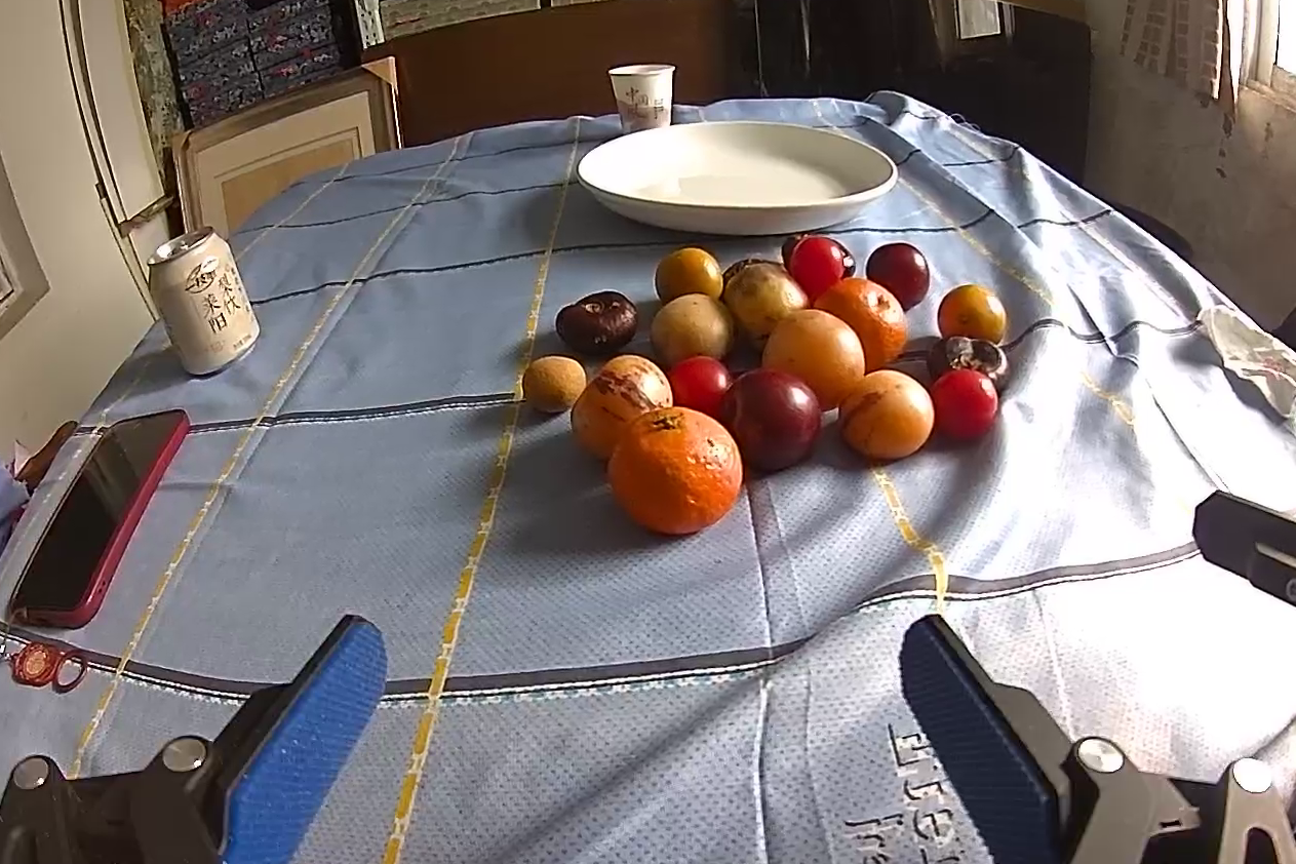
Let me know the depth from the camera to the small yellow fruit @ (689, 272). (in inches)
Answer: Roughly 12.9 in.
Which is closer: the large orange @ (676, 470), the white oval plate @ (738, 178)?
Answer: The large orange.
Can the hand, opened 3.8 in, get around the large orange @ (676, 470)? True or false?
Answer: True.
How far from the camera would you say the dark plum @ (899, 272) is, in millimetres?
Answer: Roughly 329 mm.
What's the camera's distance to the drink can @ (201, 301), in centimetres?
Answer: Roughly 32.9 cm.
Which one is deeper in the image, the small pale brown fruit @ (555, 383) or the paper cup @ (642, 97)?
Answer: The paper cup.
